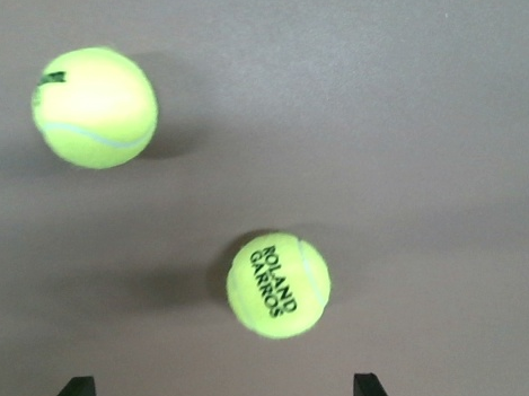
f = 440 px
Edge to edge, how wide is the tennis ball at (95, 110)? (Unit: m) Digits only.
0.065
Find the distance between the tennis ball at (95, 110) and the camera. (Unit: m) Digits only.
0.230
